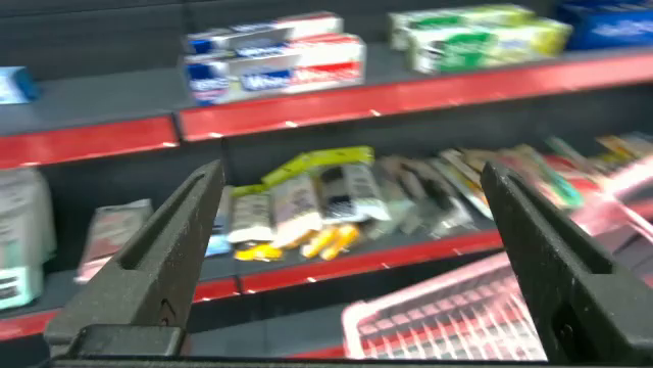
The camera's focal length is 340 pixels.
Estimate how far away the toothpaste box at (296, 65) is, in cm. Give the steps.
Actual size ≈ 24.3 cm
Endpoints: (190, 81), (364, 56)
Size in the image = sqrt((364 - 190)^2 + (81 - 56)^2) = 176 px
Depth = focal length * actual size / size in the image = 340 * 24.3 / 176 = 46.9 cm
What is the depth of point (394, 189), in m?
0.84
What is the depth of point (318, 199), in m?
0.81
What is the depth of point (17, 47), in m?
0.67
